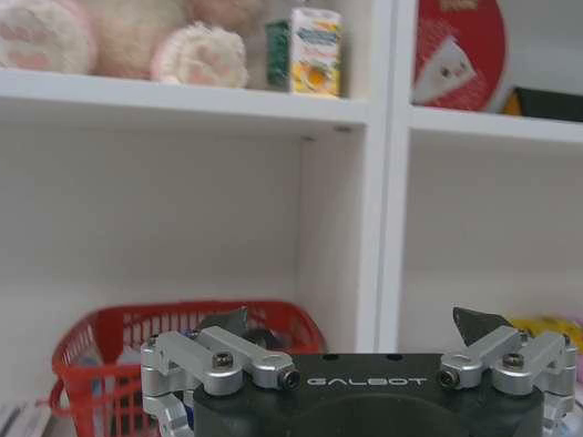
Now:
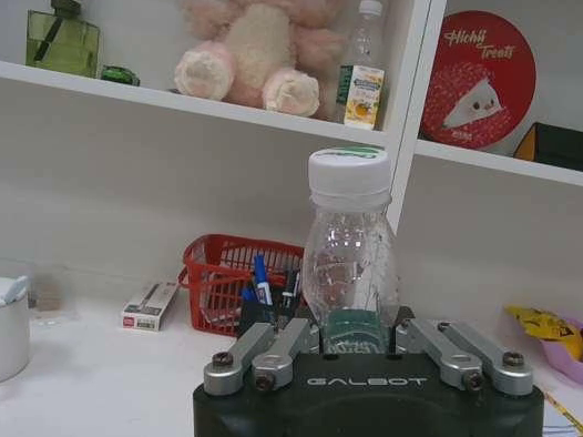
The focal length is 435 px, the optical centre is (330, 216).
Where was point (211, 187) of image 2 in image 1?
[90, 239]
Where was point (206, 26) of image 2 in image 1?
out of view
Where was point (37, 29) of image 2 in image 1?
out of view
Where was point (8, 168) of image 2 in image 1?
out of view
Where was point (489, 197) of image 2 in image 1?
[467, 191]
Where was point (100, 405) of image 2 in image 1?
out of view
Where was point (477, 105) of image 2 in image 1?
[445, 72]
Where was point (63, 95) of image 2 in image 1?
out of view
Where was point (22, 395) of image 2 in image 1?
out of view
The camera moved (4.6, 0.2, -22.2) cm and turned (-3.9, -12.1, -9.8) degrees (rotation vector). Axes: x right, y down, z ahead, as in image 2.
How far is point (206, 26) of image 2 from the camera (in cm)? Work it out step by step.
Same point in image 1: out of view, so can't triangulate
Depth ~ 63.0 cm
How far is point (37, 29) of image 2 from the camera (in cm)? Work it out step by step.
Same point in image 1: out of view, so can't triangulate
Depth ~ 68.1 cm
